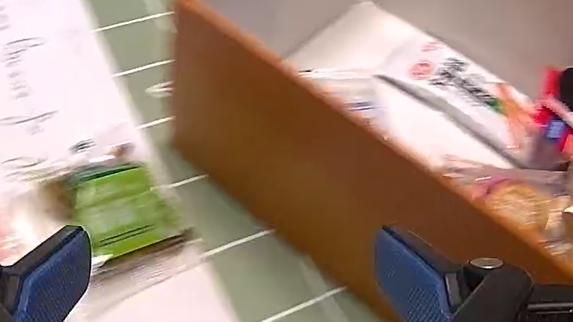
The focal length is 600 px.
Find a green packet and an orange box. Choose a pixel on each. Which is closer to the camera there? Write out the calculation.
Green packet: pixel (115, 200), depth ≈ 30.1 cm
Orange box: pixel (310, 167), depth ≈ 26.9 cm
Comparison: 26.9 < 30.1
Closer: orange box
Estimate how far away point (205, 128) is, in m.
0.32
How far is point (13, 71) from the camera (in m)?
0.39
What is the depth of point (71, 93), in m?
0.38
